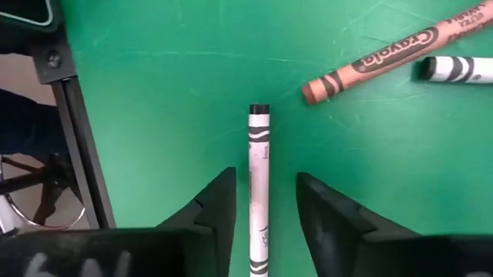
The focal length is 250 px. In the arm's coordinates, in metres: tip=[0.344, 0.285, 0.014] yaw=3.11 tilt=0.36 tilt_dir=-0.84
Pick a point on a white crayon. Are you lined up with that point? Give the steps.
White crayon: at (258, 185)
Spot straight below the gripper: (273, 181)
Error right in the image ≈ -0.002 m
Error up in the image ≈ 0.004 m
Image right, in the arm's axes = (cos(yaw), sin(yaw)) = (cos(3.11), sin(3.11)) = (-1.000, 0.032)
Image up, in the arm's axes = (-sin(yaw), cos(yaw)) = (-0.032, -1.000)
Move = error right × image right + error up × image up = -0.002 × (-1.000, 0.032) + 0.004 × (-0.032, -1.000) = (0.002, -0.004) m
Target = tip + move = (0.344, 0.285) + (0.002, -0.004) = (0.346, 0.281) m
Distance to move = √(0.002² + (-0.004)²) = 0.004 m
Lined up (within 0.02 m)? 0.004 < 0.02, so yes
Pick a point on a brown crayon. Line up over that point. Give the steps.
Brown crayon: at (378, 57)
Spot straight below the gripper: (273, 181)
Error right in the image ≈ 0.036 m
Error up in the image ≈ 0.048 m
Image right, in the arm's axes = (cos(yaw), sin(yaw)) = (cos(3.11), sin(3.11)) = (-1.000, 0.032)
Image up, in the arm's axes = (-sin(yaw), cos(yaw)) = (-0.032, -1.000)
Move = error right × image right + error up × image up = 0.036 × (-1.000, 0.032) + 0.048 × (-0.032, -1.000) = (-0.038, -0.047) m
Target = tip + move = (0.344, 0.285) + (-0.038, -0.047) = (0.306, 0.238) m
Distance to move = √((-0.038)² + (-0.047)²) = 0.060 m
Lined up before moving (within 0.02 m)? 0.060 ≥ 0.02, so no
